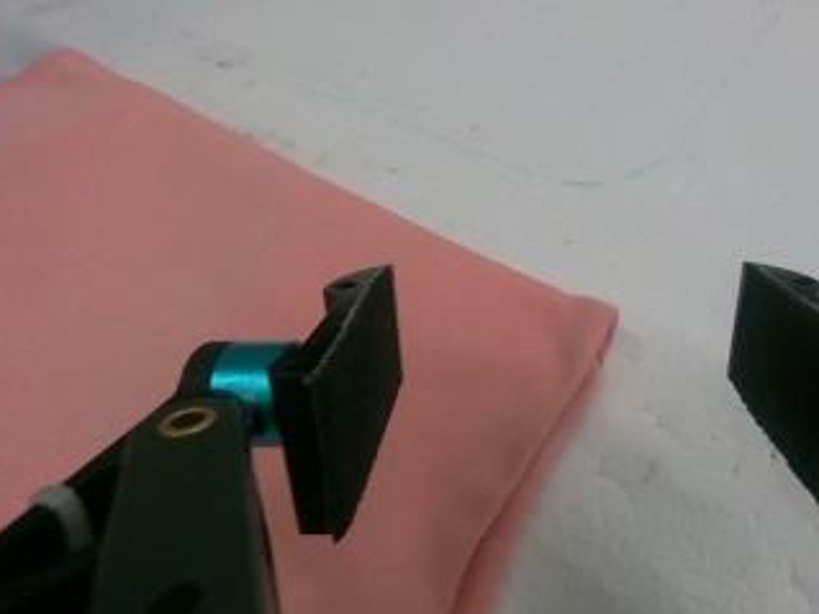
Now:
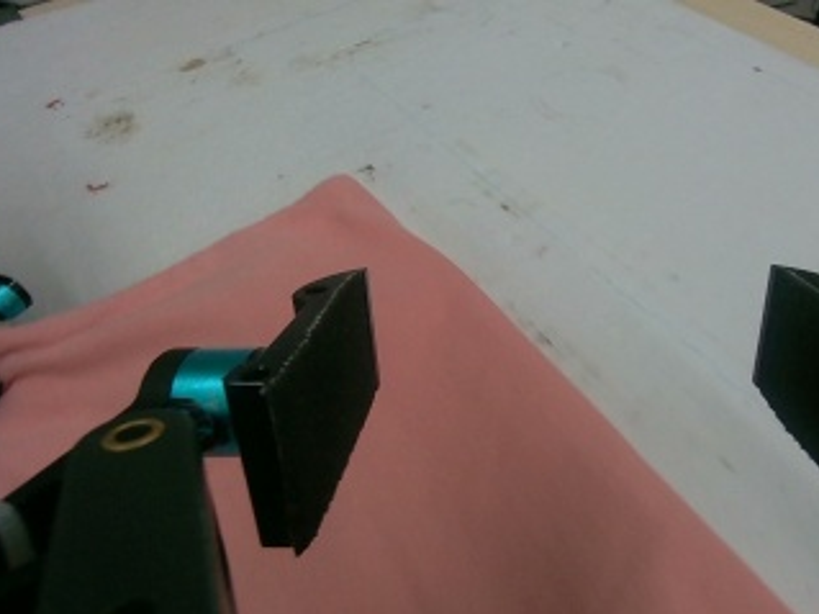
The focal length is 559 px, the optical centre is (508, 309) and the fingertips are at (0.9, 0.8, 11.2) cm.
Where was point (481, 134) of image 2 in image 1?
[205, 23]
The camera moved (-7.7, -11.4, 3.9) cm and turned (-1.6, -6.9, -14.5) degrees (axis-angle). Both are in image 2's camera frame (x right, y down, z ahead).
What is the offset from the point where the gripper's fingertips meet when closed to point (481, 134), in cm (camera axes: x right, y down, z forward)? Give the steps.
In image 1: (205, 23)
Lens distortion: small
Corrected for the turn = (205, 23) rotated by (1.6, 6.9, 14.5) degrees = (361, -39)
Shift in y = -39 - 134 = -173 px
Pixels from centre = -39 - 309 = -348 px
Depth = (focal length * move down - pixels from centre * move ahead) / shift = (559 * (-11.4) - (-348) * 3.9) / (-173) = (-6372.6 - (-1357.2)) / (-173) = -5015.4 / (-173) = 29.0 cm
Right of the camera = (x - centre x) * depth / focal length = (481 - 508) * 29.0 / 559 = -1.4 cm
Down from the camera = (y - centre y) * depth / focal length = (134 - 309) * 29.0 / 559 = -9.1 cm
From the fingertips = (right, down, depth) - fingertips = (-1.4, -9.1, 29.0) - (0.9, 0.8, 11.2) = (-2.3, -9.9, 17.8) cm
Between the fingers? no
